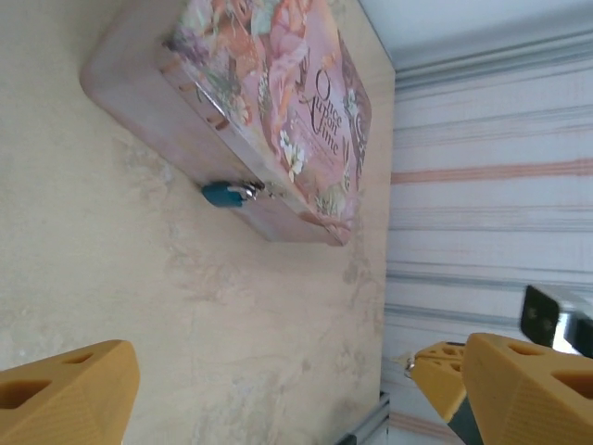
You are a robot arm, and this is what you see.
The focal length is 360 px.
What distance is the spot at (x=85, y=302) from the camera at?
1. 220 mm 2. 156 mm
1
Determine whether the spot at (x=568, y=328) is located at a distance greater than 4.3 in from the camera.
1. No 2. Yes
2
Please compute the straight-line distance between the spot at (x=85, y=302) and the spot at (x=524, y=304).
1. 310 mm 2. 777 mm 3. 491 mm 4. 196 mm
1
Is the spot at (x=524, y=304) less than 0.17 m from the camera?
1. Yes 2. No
2
